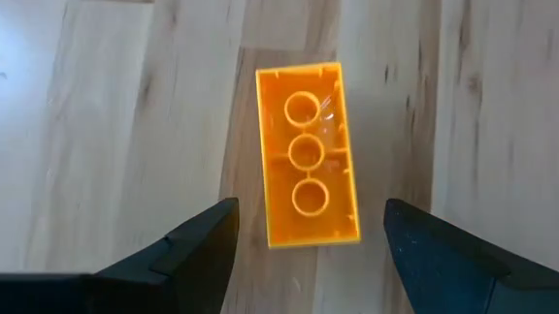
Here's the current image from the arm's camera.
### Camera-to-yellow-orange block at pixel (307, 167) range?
4.3 inches

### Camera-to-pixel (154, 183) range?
5.4 inches

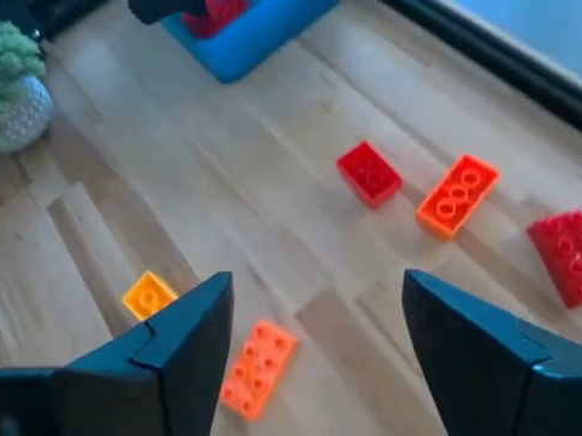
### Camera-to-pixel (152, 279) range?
12.6 inches

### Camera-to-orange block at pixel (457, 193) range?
12.0 inches

